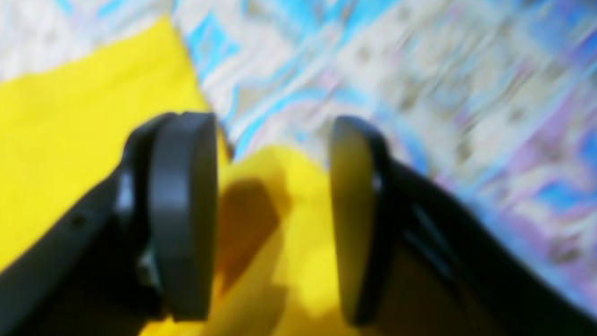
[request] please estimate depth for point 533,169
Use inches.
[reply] approximately 9.0 inches
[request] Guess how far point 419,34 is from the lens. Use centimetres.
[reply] approximately 25.0 centimetres
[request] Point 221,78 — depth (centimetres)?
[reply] approximately 23.1 centimetres
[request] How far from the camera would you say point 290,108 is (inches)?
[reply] approximately 9.0 inches
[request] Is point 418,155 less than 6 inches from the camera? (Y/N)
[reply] N
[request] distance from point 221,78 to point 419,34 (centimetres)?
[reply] approximately 10.2 centimetres
